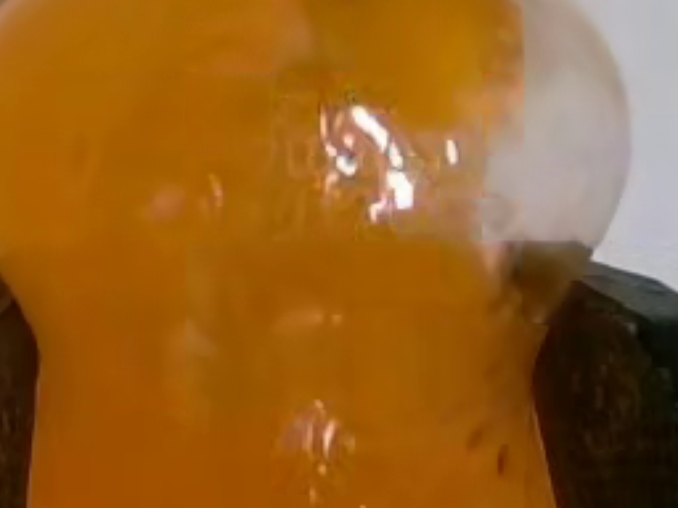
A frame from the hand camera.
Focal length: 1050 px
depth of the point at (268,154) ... 3.1 inches
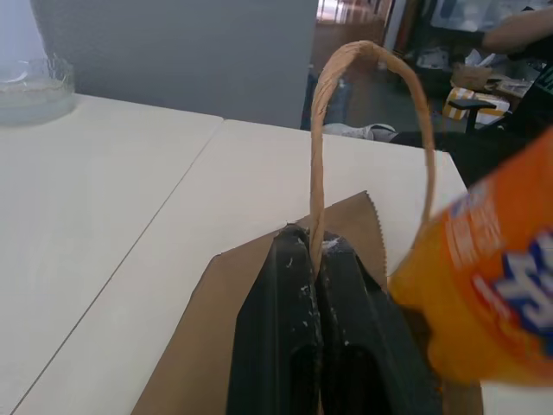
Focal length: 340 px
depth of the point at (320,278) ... 2.7 inches
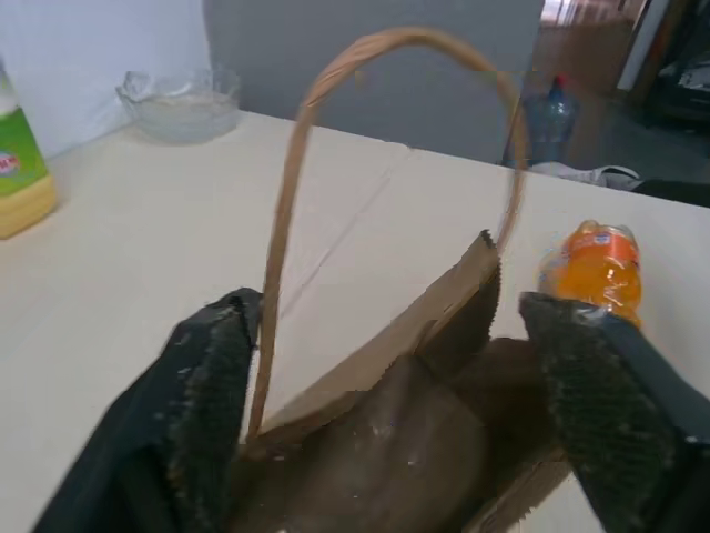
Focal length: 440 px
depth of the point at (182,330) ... 3.2 inches
